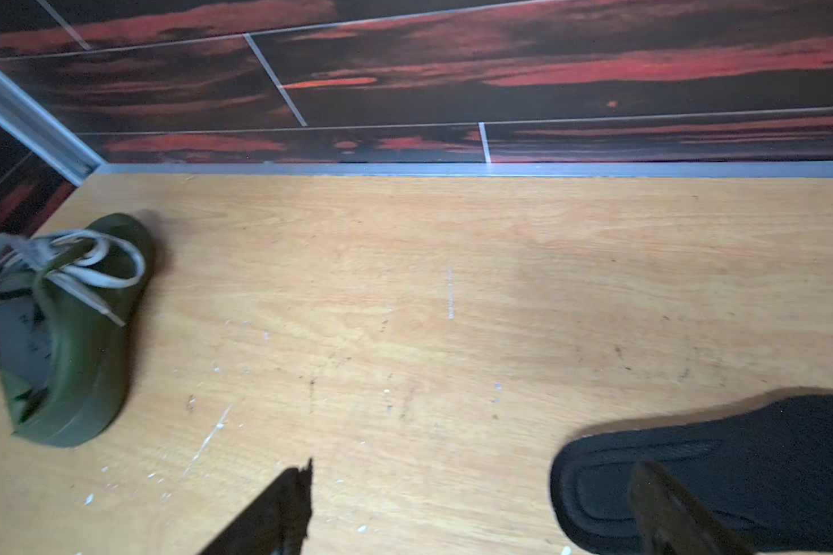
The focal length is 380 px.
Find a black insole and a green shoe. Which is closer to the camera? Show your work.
Black insole: pixel (819, 472), depth: about 22.6 cm
Green shoe: pixel (52, 295), depth: about 34.7 cm
Compare the depths: 22.6 < 34.7
Answer: black insole
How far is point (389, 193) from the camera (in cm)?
44.9
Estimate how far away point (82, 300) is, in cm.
36.2
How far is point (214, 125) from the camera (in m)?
0.50
